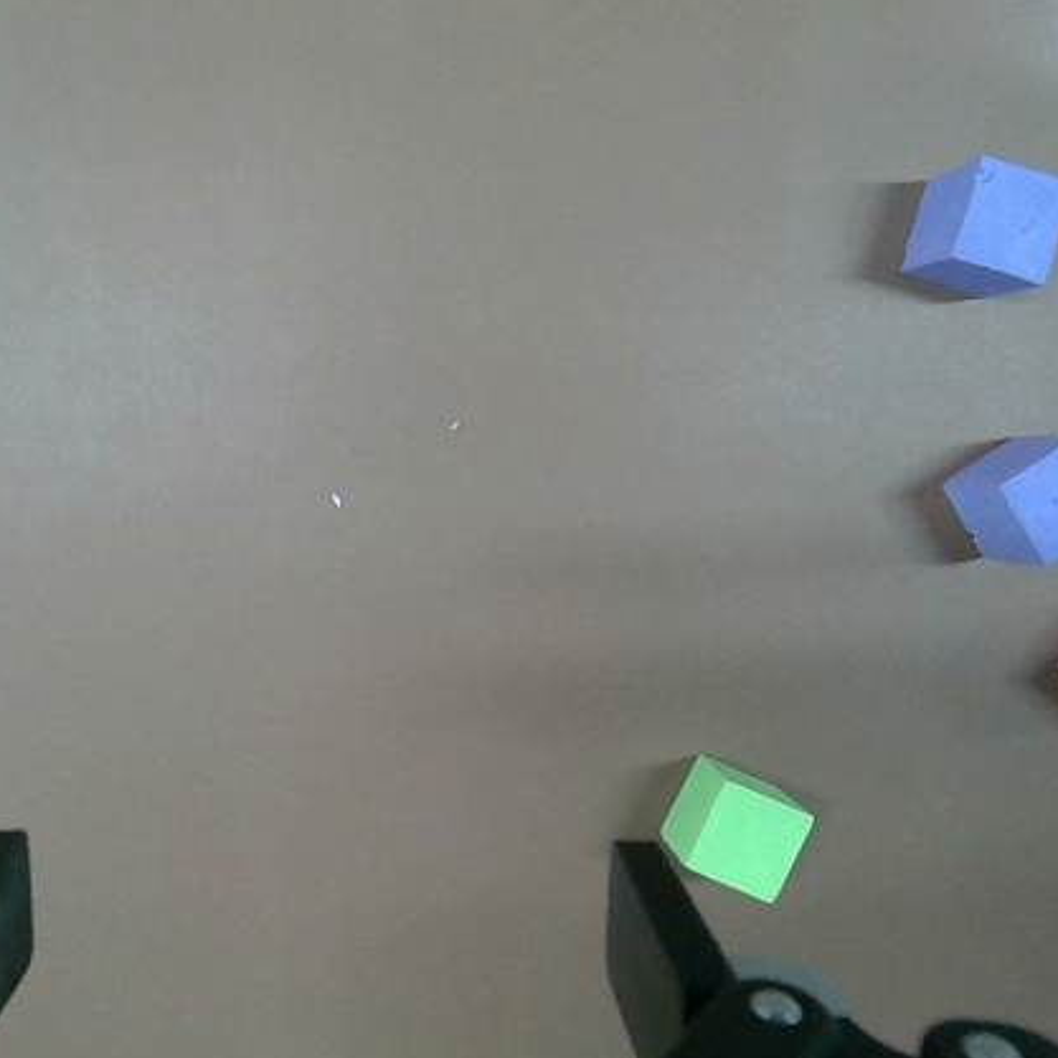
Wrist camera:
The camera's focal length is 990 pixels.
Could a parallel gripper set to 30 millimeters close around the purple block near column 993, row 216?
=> No
